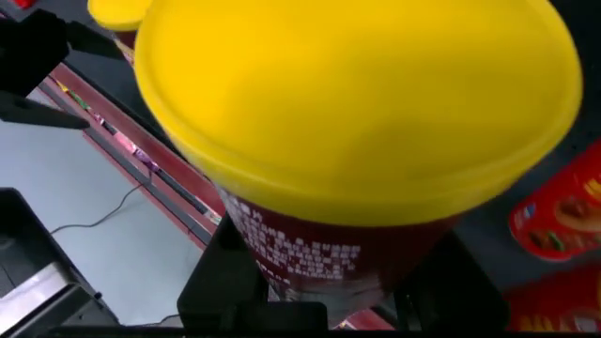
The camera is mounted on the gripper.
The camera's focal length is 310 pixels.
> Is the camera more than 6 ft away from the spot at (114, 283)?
No
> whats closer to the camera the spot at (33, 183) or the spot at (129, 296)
The spot at (129, 296)
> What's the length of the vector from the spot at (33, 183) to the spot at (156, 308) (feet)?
3.1 ft
